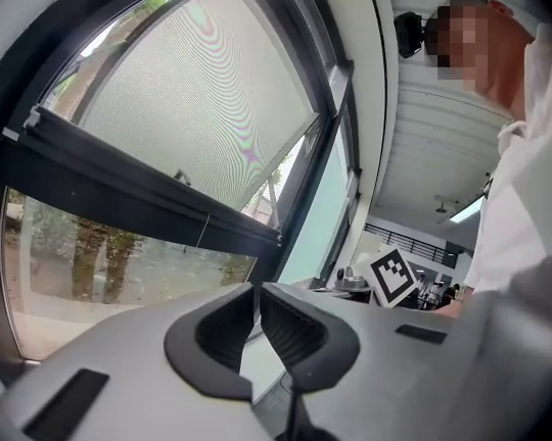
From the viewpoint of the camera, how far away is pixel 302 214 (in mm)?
723

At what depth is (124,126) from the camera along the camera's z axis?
29.5cm

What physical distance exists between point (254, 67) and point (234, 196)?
0.612 m

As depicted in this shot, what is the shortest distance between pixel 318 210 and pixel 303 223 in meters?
0.628

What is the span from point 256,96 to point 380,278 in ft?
2.396

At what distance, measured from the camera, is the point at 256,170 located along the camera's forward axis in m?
0.792

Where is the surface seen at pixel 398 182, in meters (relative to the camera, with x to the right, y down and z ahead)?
(2.258, -0.658, 2.440)

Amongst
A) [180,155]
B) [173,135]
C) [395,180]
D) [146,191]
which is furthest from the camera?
[395,180]

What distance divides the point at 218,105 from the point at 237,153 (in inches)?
9.08

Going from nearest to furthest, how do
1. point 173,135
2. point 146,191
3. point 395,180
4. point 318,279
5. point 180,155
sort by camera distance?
point 146,191 < point 173,135 < point 180,155 < point 318,279 < point 395,180

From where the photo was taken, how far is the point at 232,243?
1.474ft

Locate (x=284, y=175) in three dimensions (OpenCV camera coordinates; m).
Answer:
(0.050, -0.245, 0.811)

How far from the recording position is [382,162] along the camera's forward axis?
2040 mm

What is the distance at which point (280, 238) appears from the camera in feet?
2.274

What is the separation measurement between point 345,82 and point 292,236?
3.645ft

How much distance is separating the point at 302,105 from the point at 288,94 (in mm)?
127

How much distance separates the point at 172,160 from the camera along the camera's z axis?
1.554 feet

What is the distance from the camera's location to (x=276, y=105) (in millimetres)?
626

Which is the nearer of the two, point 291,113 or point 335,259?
point 291,113

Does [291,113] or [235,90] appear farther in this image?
[291,113]

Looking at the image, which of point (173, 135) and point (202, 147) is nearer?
point (173, 135)

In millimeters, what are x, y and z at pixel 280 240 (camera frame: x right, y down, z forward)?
(21, 90, 697)

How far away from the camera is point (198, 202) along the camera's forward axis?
31.3cm
